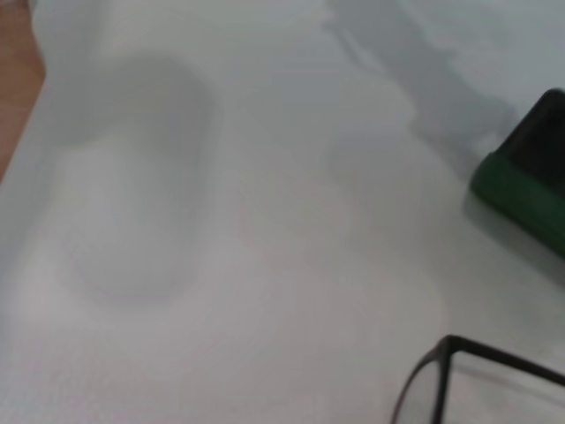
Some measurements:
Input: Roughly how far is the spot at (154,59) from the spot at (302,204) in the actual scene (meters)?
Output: 0.147 m
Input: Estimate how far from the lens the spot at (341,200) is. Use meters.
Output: 0.323 m
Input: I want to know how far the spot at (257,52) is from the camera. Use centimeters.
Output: 38.3 cm
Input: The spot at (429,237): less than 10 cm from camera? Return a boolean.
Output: false
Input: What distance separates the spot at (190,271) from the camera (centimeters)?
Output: 28.7 cm
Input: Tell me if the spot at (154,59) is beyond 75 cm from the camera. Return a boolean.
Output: false
